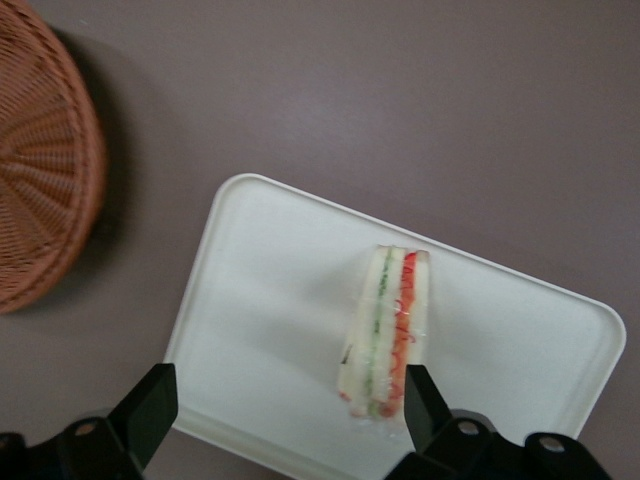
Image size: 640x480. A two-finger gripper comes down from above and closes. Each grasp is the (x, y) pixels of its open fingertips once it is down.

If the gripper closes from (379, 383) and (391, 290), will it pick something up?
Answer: No

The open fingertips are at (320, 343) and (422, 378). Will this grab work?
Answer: Yes

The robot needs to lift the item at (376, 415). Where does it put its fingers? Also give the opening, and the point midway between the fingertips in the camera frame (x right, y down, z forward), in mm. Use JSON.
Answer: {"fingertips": [[338, 321], [435, 347]], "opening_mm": 79, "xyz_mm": [51, 71, 311]}

